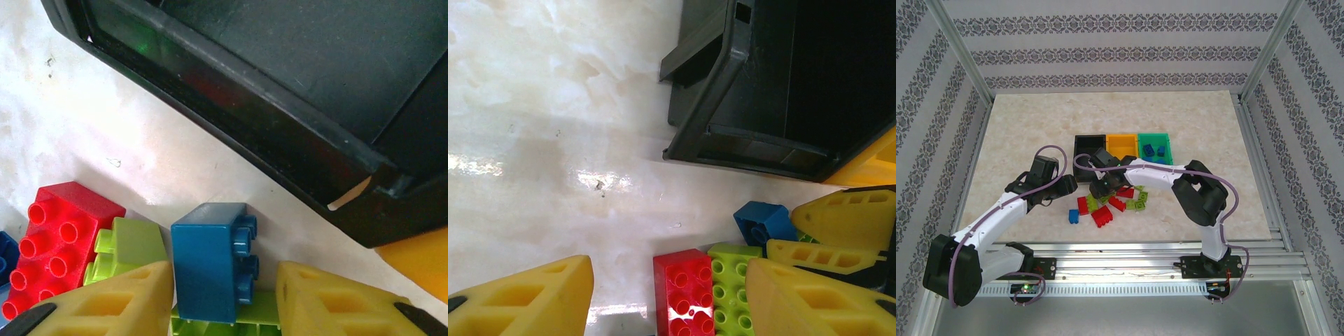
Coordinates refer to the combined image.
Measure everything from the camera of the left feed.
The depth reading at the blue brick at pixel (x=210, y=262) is 3 inches.
